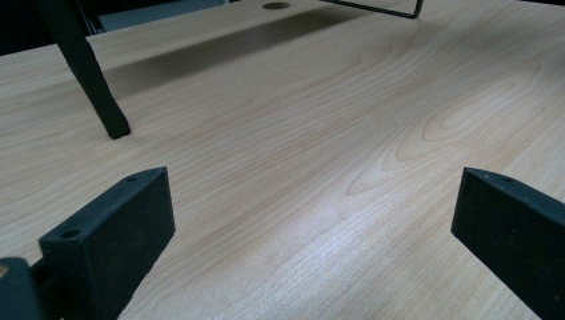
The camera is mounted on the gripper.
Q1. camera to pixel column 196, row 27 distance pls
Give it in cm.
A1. It's roughly 43.4 cm from the lens.

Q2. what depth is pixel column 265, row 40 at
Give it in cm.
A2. Maybe 41.3 cm.

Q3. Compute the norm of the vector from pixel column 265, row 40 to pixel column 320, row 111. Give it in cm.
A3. approx 20.9 cm

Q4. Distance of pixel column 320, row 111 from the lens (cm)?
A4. Pixel column 320, row 111 sits about 25.9 cm away.

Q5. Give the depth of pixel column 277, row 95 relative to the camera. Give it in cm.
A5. 28.6 cm.

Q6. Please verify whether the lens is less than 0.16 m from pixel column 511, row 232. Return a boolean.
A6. true

